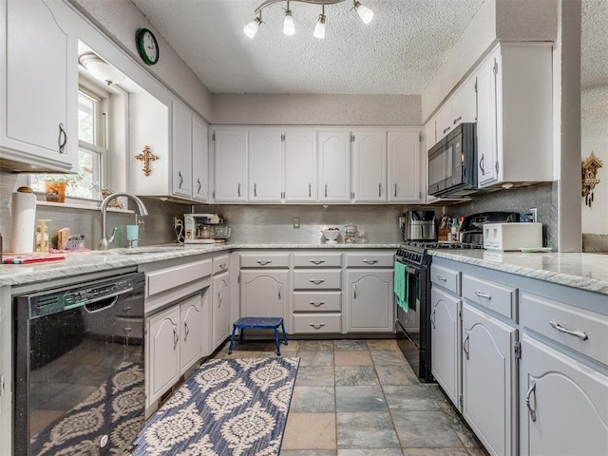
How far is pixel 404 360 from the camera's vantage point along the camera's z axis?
2.70 meters

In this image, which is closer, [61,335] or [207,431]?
[61,335]

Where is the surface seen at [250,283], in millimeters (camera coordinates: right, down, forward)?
(-528, 546, 3223)

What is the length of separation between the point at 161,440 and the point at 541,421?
1.66 meters

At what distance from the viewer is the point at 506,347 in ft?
4.30

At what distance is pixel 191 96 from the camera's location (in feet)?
9.94

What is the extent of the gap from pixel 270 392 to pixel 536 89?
252 cm

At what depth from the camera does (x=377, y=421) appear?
1814mm

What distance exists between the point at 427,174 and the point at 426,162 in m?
0.13

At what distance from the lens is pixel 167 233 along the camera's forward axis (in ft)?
10.8

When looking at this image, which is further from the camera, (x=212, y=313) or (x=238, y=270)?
(x=238, y=270)

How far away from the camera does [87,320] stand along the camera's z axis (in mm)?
1220

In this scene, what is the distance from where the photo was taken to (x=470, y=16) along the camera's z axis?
2252 mm

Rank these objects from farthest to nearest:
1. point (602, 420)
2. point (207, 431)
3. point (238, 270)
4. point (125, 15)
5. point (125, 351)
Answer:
point (238, 270) > point (125, 15) > point (207, 431) > point (125, 351) > point (602, 420)

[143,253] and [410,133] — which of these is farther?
[410,133]

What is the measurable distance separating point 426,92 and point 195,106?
2.34 meters

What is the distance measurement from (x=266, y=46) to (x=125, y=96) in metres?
1.16

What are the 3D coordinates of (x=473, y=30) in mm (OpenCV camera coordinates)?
(1169, -1359, 2260)

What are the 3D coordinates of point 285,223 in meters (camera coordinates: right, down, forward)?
(-0.22, -0.05, 3.83)

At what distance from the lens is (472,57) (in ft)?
7.52

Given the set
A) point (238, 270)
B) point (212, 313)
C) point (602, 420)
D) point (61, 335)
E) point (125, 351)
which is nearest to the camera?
point (602, 420)

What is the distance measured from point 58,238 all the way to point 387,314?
2.70 meters

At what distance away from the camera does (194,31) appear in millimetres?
2426
